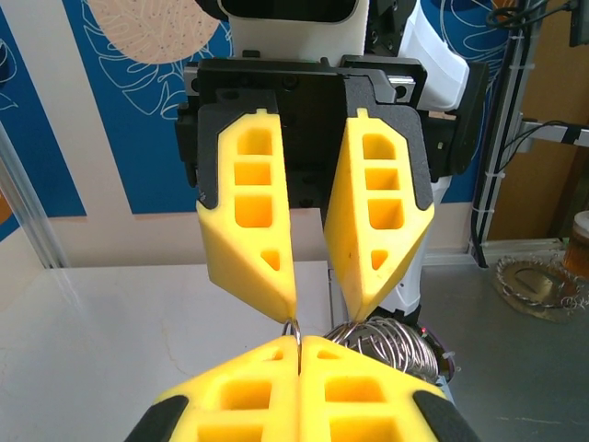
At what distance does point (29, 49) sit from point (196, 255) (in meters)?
0.528

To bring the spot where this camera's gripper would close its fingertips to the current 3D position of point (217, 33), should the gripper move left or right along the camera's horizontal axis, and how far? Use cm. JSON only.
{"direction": "left", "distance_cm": 13.9}

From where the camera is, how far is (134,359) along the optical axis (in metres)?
0.642

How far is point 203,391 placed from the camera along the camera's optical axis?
6.5cm

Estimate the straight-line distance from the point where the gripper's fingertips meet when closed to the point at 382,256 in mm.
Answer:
36

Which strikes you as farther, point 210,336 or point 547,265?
point 547,265

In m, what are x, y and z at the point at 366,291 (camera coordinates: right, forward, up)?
(0.020, 0.099, -0.019)

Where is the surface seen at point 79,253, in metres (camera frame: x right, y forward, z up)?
(-0.546, 0.910, -0.084)

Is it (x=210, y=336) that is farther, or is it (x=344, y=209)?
(x=210, y=336)

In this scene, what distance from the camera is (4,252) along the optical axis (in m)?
0.783

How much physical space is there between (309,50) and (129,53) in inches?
25.50

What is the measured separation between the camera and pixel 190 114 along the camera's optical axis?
14.8 cm

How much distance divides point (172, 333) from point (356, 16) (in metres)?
0.677

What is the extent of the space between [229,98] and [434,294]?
2.307 ft

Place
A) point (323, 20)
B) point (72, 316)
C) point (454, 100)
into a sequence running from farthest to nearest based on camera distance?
point (72, 316), point (454, 100), point (323, 20)

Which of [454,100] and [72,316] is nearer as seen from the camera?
[454,100]

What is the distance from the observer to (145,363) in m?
0.632

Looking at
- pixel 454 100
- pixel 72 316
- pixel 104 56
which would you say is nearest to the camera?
pixel 454 100

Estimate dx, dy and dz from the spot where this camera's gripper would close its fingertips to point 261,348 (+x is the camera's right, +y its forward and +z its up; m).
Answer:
(-0.009, -0.011, 0.006)

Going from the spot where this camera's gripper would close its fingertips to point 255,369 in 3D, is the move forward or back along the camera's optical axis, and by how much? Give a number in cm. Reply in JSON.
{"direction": "back", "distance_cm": 2.0}

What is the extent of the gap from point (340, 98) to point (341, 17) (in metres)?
0.028

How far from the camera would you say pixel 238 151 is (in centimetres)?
11.7

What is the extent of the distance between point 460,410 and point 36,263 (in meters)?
0.956

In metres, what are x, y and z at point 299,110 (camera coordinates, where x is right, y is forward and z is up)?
(0.002, 0.139, 0.042)

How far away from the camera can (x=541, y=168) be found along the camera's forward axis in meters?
0.905

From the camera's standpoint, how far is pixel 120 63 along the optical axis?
26.48 inches

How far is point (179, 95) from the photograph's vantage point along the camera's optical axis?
69.8 cm
